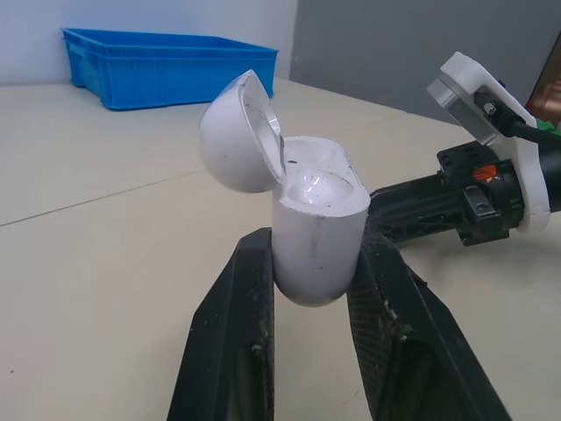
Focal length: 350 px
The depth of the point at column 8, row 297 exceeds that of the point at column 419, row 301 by 104 millimetres.
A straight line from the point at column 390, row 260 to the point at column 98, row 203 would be 243 millimetres long.
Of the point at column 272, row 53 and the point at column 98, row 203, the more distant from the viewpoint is the point at column 272, row 53.
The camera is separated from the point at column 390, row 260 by 72 millimetres.
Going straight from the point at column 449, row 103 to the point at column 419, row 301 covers 159 millimetres.
